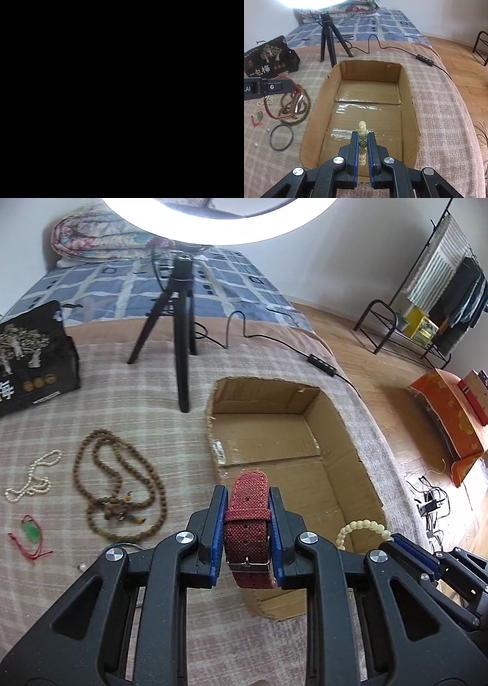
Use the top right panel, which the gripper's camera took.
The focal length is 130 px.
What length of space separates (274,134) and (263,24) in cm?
81.6

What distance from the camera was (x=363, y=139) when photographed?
0.398 ft

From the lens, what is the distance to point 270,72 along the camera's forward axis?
1.279 feet

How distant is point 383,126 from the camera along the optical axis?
0.263 m

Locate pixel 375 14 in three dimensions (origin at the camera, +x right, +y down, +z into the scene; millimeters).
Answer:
(96, -756, 986)

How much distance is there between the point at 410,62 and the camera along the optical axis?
0.426 metres

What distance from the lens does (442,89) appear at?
1.092 ft

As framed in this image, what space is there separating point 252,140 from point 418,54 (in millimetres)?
617

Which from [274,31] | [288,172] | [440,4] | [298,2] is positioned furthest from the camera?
[440,4]

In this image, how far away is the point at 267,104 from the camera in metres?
0.320

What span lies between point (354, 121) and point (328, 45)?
23.0 centimetres

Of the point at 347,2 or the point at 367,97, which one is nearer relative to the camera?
the point at 367,97

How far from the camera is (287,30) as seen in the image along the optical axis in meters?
0.853

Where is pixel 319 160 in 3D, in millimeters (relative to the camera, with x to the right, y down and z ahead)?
(-87, 116, 213)

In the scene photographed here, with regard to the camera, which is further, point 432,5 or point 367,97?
point 432,5

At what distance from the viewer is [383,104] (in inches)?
11.79

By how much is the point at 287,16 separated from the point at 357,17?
61.9 centimetres

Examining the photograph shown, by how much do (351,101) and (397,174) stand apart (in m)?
0.255

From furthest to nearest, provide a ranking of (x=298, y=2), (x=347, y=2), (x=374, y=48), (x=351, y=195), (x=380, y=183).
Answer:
1. (x=347, y=2)
2. (x=374, y=48)
3. (x=298, y=2)
4. (x=351, y=195)
5. (x=380, y=183)

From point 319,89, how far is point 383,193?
30.3cm

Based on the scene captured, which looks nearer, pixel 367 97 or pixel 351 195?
pixel 351 195

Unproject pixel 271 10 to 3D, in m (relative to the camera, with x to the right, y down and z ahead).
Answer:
(-0.677, -0.654, 0.582)

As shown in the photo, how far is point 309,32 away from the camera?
762mm
